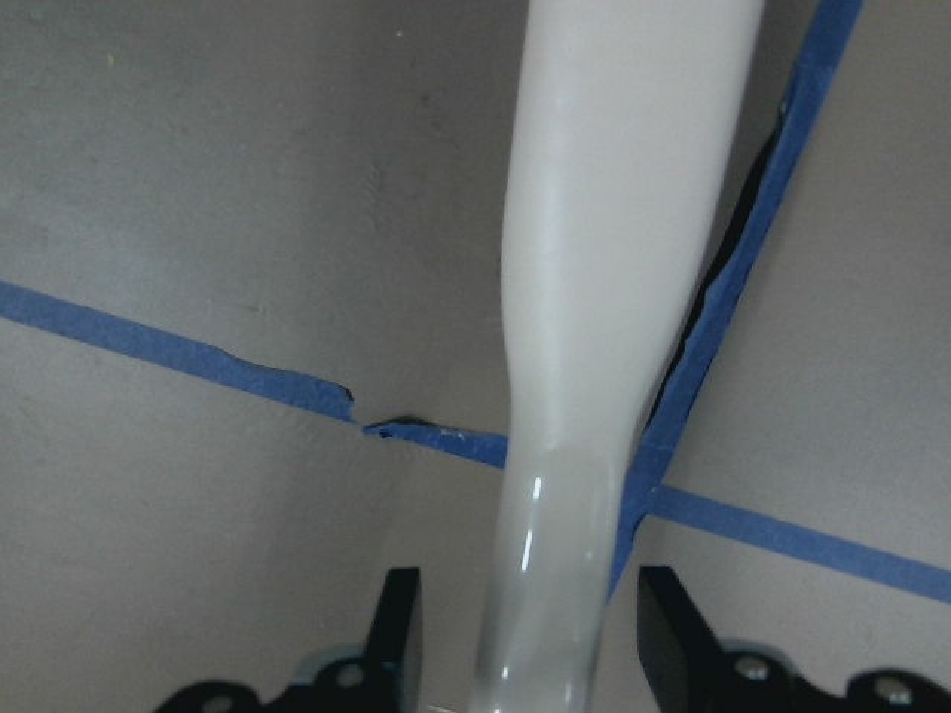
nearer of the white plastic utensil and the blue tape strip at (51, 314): the white plastic utensil
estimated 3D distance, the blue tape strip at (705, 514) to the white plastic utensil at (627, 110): 12.3 centimeters
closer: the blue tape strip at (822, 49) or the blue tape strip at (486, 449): the blue tape strip at (822, 49)
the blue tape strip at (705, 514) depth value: 19.6 centimeters
